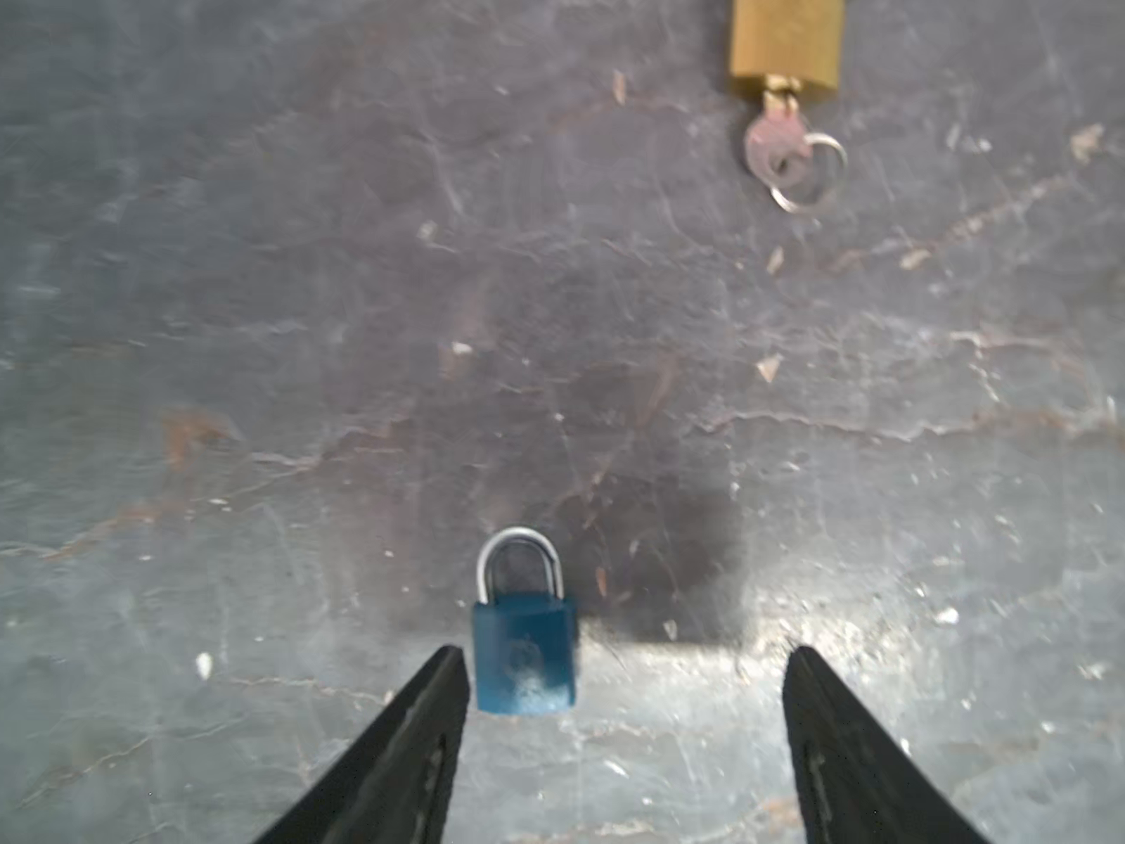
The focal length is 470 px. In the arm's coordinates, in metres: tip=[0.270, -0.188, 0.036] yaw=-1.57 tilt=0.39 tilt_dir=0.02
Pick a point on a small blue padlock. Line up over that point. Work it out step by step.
Small blue padlock: pixel (524, 631)
Spot straight below the gripper: (616, 607)
Gap right in the picture ~ -0.022 m
Gap up in the picture ~ -0.001 m
Picture right, in the arm's axes = (cos(yaw), sin(yaw)) = (cos(-1.57), sin(-1.57)) = (0.001, -1.000)
Picture up, in the arm's axes = (-sin(yaw), cos(yaw)) = (1.000, 0.001)
Move = gap right * picture right + gap up * picture up = -0.022 * (0.001, -1.000) + (-0.001) * (1.000, 0.001) = (-0.001, 0.022) m
Target = tip + move = (0.270, -0.188) + (-0.001, 0.022) = (0.269, -0.166) m
Length of the move = sqrt((-0.001)**2 + 0.022**2) = 0.022 m
Lined up already (within 0.02 m)? 0.022 >= 0.02, so no
